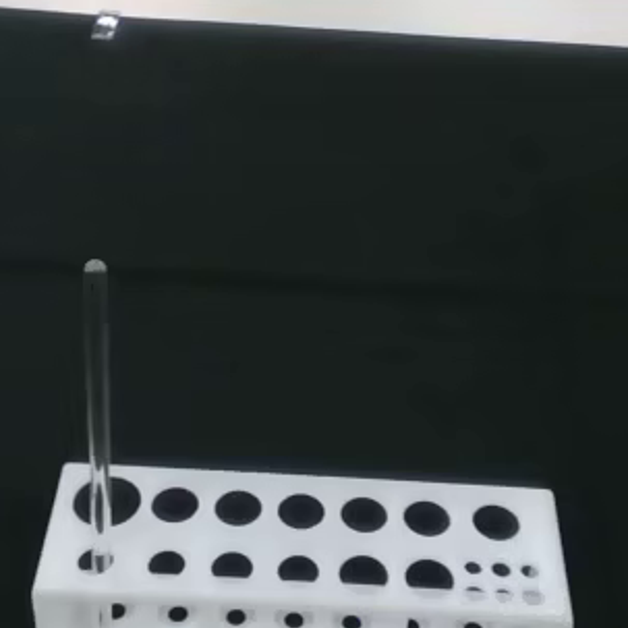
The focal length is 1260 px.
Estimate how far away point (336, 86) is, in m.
1.020
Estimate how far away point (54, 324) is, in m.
0.780
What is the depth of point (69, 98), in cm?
97.7
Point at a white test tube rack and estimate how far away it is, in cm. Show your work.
Pixel: (303, 597)
Endpoints: (32, 591), (568, 591)
Size in pixels = 568 − 32 = 536 px
True size ≈ 22.8 cm
Distance from the camera = focal length × true size ÷ size in pixels = 1260 × 22.8 ÷ 536 = 53.6 cm
